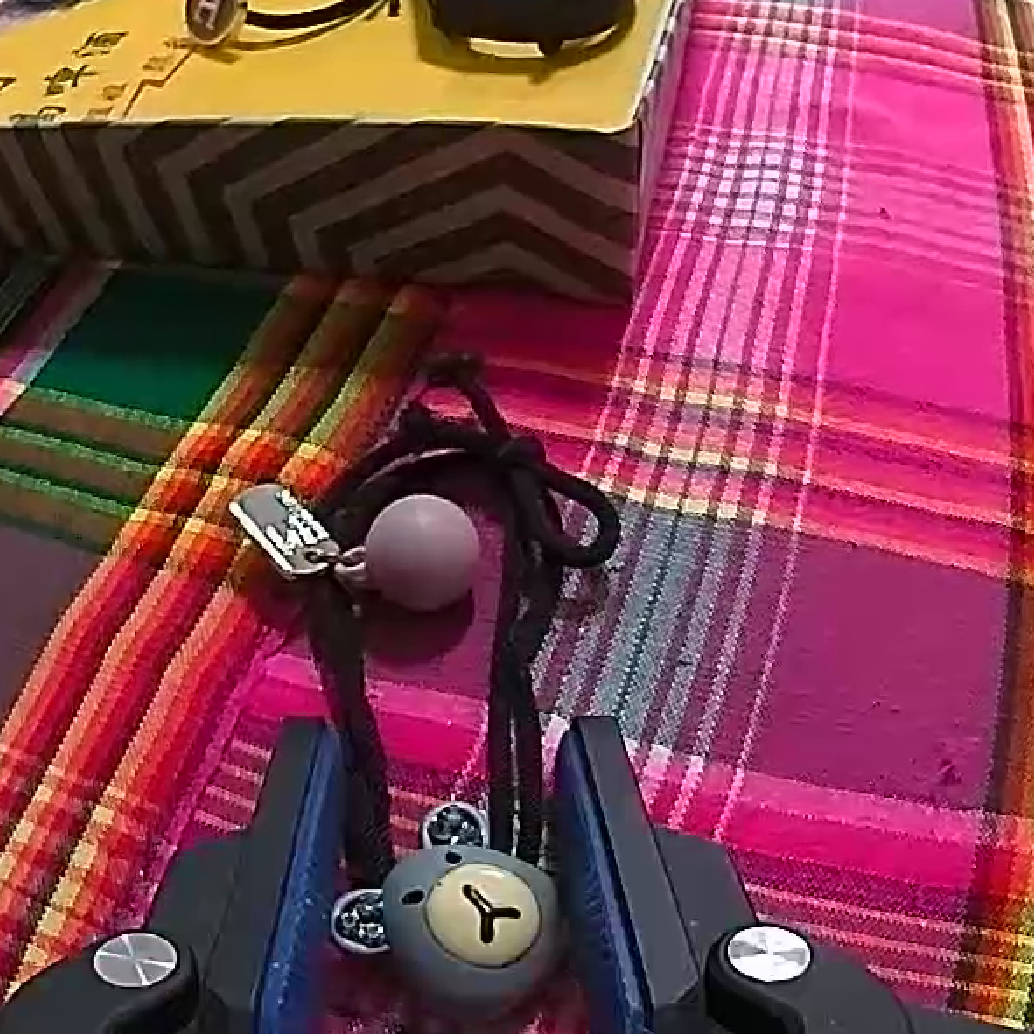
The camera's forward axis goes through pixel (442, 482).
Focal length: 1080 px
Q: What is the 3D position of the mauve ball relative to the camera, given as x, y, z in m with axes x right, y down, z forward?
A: (-0.002, 0.008, 0.140)
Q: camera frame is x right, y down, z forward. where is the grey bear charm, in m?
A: (0.003, 0.045, 0.107)
